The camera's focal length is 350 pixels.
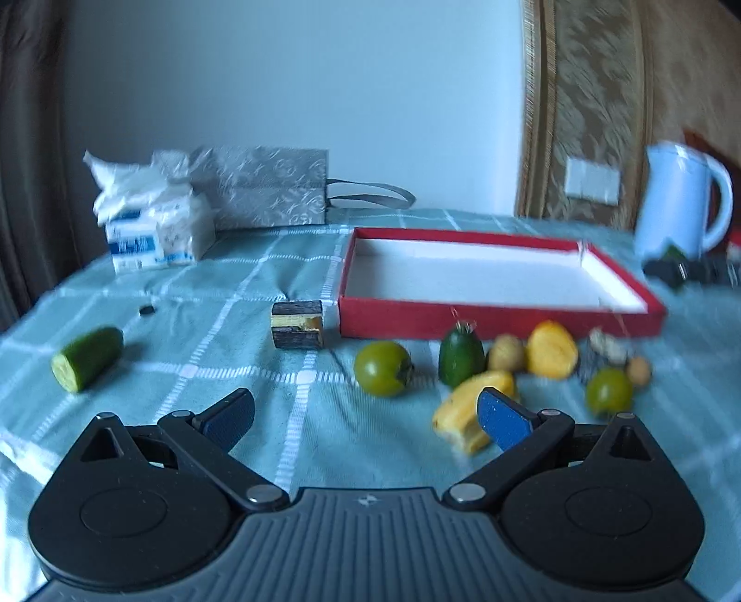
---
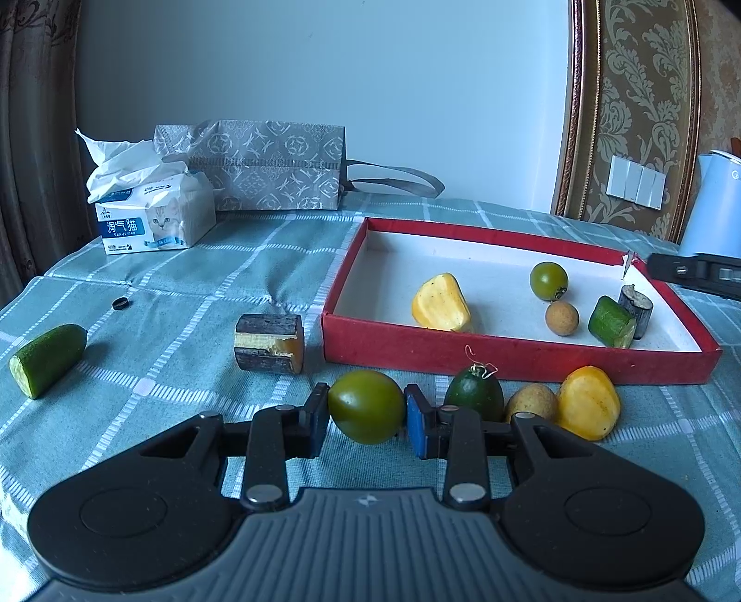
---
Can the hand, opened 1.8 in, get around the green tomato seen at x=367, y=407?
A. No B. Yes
B.
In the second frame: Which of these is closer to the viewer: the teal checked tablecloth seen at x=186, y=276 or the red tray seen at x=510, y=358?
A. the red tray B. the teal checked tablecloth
A.
